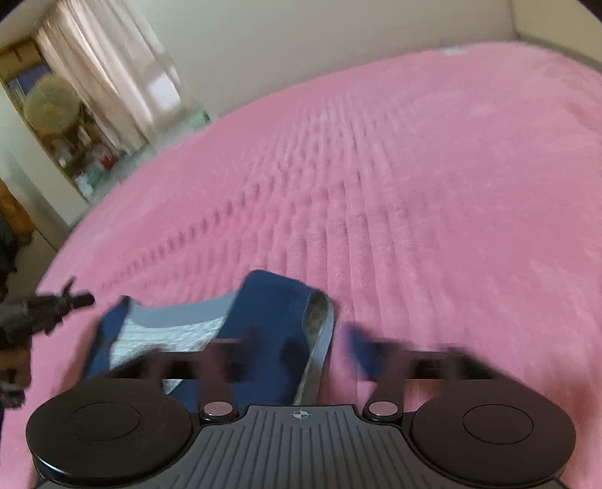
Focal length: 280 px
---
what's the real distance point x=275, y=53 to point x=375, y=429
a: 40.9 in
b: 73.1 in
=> a
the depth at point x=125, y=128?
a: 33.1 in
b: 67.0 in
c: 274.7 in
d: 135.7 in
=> b
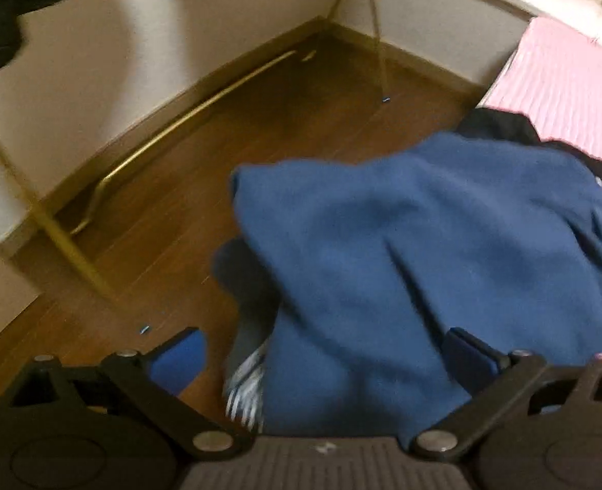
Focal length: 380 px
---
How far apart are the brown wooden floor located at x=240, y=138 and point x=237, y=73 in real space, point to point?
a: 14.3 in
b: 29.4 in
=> a
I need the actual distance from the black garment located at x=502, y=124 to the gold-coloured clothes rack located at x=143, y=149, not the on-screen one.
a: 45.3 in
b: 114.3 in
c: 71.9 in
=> a
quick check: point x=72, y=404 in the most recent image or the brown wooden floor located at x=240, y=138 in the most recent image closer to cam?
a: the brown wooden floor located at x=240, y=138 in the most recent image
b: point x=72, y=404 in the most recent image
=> b
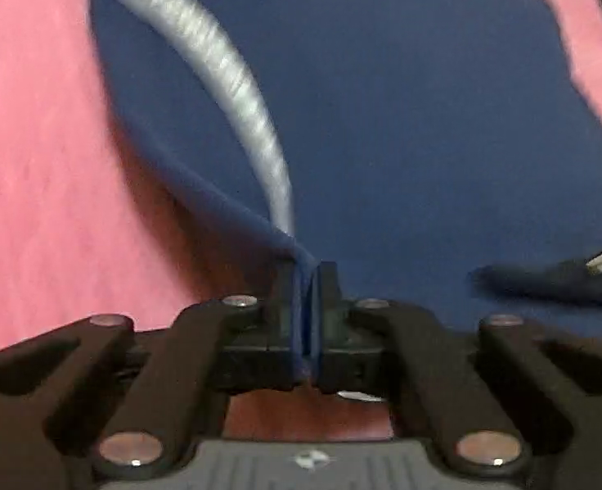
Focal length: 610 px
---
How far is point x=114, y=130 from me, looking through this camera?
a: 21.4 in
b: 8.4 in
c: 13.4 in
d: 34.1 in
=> b
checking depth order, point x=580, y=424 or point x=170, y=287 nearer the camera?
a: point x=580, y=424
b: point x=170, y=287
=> a
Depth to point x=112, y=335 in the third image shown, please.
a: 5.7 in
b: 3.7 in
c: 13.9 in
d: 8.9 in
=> b
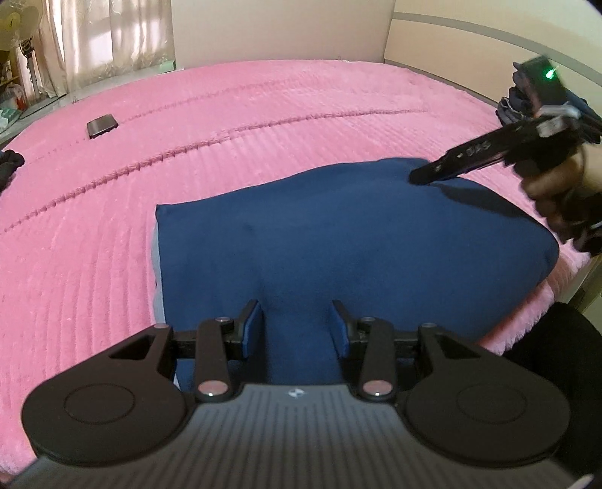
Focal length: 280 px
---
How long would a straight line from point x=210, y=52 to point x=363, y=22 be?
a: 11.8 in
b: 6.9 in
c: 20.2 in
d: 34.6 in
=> d
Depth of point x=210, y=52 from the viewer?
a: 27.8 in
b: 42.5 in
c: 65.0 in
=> b
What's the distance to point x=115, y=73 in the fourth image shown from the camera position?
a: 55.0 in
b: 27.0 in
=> a
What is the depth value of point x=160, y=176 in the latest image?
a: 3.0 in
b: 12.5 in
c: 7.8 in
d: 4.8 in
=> b
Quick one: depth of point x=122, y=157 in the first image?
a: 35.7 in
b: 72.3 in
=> b
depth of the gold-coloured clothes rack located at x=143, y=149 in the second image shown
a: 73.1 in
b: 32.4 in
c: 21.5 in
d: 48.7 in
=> d
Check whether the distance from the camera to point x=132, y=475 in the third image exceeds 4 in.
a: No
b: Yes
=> a
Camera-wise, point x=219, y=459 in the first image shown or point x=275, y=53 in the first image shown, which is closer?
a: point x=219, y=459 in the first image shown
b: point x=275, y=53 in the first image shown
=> a
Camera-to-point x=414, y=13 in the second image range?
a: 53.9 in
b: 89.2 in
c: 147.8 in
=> a
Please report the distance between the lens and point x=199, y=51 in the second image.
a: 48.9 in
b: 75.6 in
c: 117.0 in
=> a
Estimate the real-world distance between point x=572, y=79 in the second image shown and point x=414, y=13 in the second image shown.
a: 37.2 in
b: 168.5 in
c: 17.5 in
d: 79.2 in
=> a
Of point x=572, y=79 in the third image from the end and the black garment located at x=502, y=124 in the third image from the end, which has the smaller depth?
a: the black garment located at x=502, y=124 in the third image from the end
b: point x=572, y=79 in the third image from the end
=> a
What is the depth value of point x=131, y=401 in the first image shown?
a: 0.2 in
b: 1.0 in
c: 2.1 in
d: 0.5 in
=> c
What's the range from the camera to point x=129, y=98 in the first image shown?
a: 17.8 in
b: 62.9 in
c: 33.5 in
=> b
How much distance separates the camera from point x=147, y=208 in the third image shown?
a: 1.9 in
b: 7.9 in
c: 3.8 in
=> b
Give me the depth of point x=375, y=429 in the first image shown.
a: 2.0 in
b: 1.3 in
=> a
